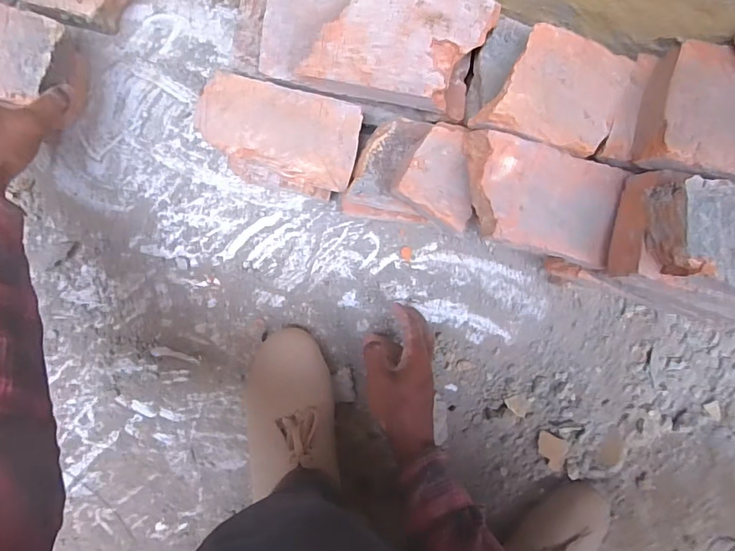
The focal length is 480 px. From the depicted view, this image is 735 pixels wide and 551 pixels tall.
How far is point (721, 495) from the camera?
688 mm

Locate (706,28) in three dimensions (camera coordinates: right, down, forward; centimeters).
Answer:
(25.4, -18.5, 35.7)

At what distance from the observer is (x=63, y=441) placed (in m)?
0.560

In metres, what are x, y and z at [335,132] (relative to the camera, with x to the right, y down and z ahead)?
(-0.030, -0.138, 0.461)

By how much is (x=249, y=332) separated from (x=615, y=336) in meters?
0.456

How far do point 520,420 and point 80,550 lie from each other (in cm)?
56.5

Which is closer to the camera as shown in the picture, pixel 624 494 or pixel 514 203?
pixel 514 203

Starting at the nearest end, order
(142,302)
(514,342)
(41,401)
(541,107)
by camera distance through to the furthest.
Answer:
(41,401), (541,107), (142,302), (514,342)

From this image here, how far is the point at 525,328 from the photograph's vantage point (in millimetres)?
608

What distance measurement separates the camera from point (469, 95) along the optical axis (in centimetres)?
47.7

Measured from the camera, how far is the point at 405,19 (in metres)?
0.403

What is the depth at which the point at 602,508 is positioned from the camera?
2.049ft

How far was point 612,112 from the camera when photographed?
1.316 ft

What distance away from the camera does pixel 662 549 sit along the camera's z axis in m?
0.674

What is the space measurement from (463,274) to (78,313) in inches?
18.01

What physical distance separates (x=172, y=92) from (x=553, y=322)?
536mm

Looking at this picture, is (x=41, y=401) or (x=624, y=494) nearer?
(x=41, y=401)

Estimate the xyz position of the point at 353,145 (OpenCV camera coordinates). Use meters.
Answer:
(-0.014, -0.127, 0.465)

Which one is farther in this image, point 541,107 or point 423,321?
point 423,321

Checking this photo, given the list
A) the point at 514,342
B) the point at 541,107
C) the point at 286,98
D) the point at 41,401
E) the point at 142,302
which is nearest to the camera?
the point at 41,401

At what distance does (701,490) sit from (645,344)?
27.7cm

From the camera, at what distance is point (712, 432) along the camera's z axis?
0.668m

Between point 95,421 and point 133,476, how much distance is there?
8.1cm
